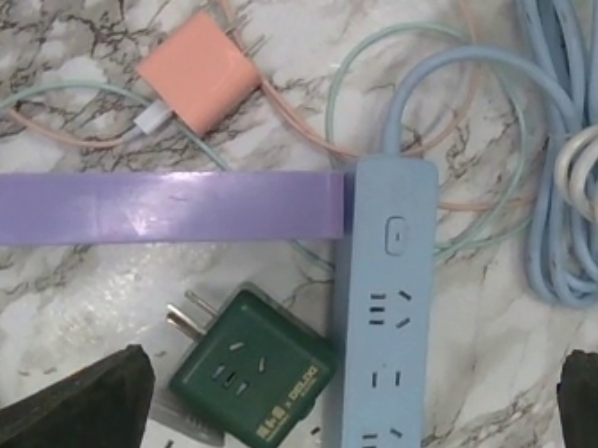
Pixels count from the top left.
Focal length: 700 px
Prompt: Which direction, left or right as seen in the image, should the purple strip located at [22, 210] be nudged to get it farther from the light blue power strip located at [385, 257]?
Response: left

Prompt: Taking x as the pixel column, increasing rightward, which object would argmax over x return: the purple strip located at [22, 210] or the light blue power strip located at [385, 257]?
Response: the light blue power strip

